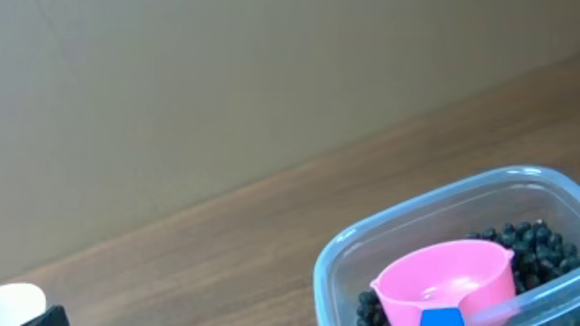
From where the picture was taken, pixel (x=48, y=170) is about 25.2 inches away.
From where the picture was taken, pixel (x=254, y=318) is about 16.7 inches away.
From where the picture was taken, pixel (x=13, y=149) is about 24.7 inches away.
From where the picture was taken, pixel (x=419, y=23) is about 22.6 inches away.
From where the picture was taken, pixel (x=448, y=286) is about 11.3 inches away.
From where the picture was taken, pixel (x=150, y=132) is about 24.5 inches away.
